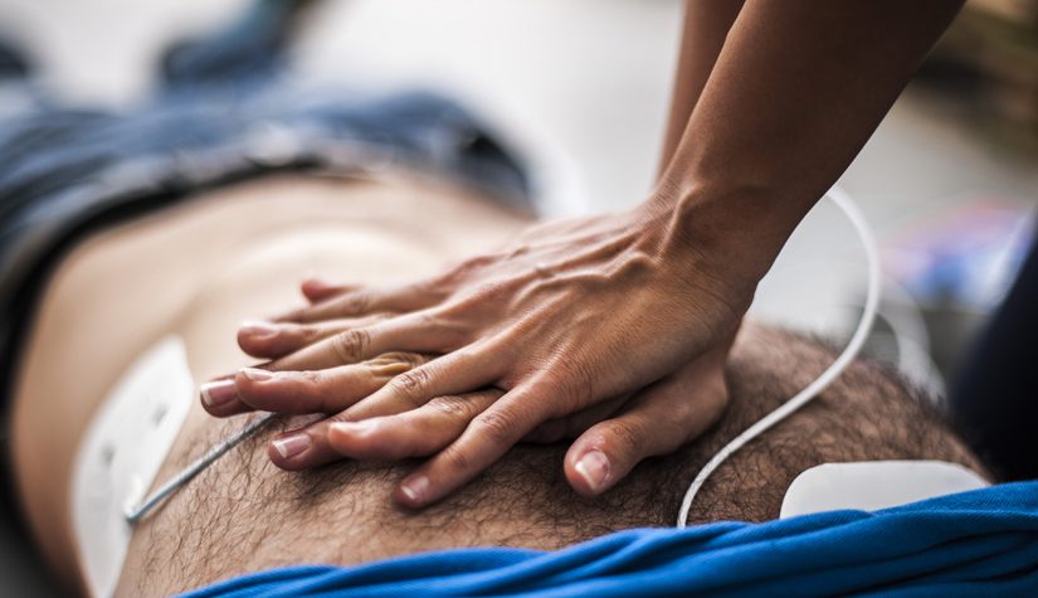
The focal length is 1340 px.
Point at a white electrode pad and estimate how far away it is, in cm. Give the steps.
Position in the image: (875, 484)
Edge pixels: (786, 494), (983, 479)
Size in the image = √((983 - 786)² + (494 - 479)²) = 198 px
Physical size ≈ 7.5 cm
Depth = focal length × physical size / size in the image = 1340 × 7.5 / 198 = 50.8 cm
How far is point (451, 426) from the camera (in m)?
0.47
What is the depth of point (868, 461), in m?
0.52
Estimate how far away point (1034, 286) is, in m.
0.69
